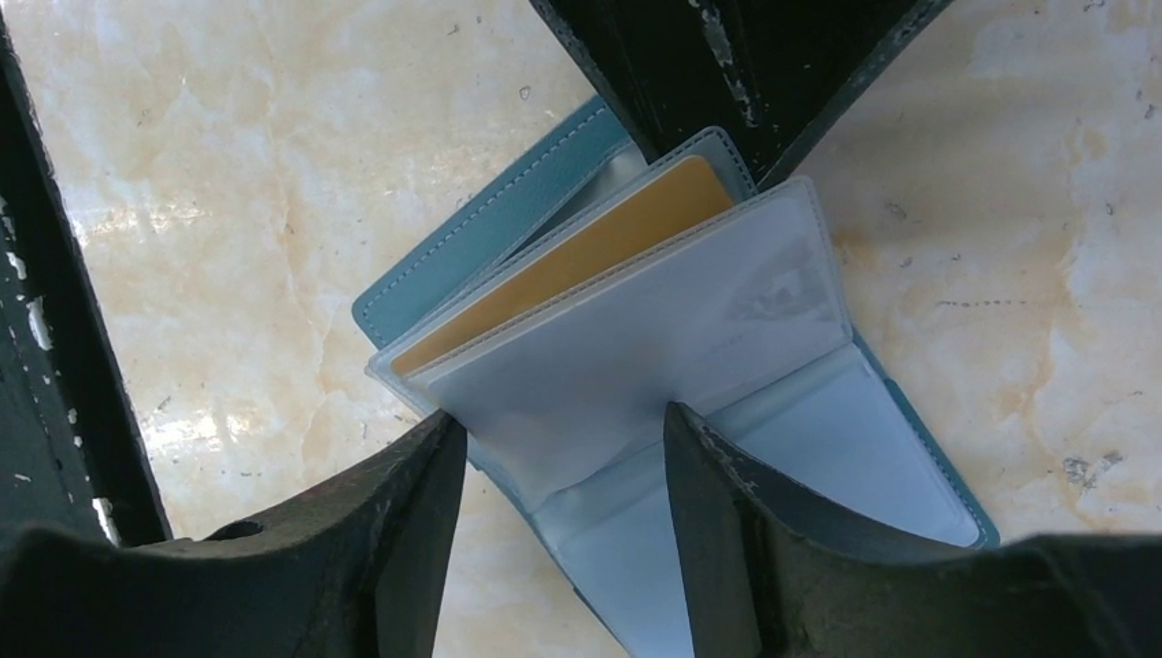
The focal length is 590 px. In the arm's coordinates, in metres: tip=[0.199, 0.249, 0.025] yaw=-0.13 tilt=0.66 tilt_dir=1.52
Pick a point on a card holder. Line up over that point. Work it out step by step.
Card holder: at (707, 325)
Spot straight below the gripper: (565, 414)
Gap right in the image ≈ 0.032 m
Gap up in the image ≈ 0.025 m
Image right, in the arm's axes = (cos(yaw), sin(yaw)) = (cos(-0.13), sin(-0.13)) = (0.992, -0.130)
Image up, in the arm's axes = (-sin(yaw), cos(yaw)) = (0.130, 0.992)
Move = gap right × image right + gap up × image up = 0.032 × (0.992, -0.130) + 0.025 × (0.130, 0.992) = (0.035, 0.021) m
Goal = tip + move = (0.199, 0.249) + (0.035, 0.021) = (0.234, 0.270) m
Length of the move = √(0.035² + 0.021²) = 0.041 m
Lined up before the move (within 0.02 m)? 0.041 ≥ 0.02, so no
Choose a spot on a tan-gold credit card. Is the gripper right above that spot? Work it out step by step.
Tan-gold credit card: at (684, 198)
Spot straight below the gripper: (565, 414)
Gap right in the image ≈ 0.025 m
Gap up in the image ≈ 0.053 m
Image right, in the arm's axes = (cos(yaw), sin(yaw)) = (cos(-0.13), sin(-0.13)) = (0.992, -0.130)
Image up, in the arm's axes = (-sin(yaw), cos(yaw)) = (0.130, 0.992)
Move = gap right × image right + gap up × image up = 0.025 × (0.992, -0.130) + 0.053 × (0.130, 0.992) = (0.032, 0.049) m
Goal = tip + move = (0.199, 0.249) + (0.032, 0.049) = (0.231, 0.298) m
Length of the move = √(0.032² + 0.049²) = 0.059 m
Lined up (within 0.02 m)? 0.059 ≥ 0.02, so no
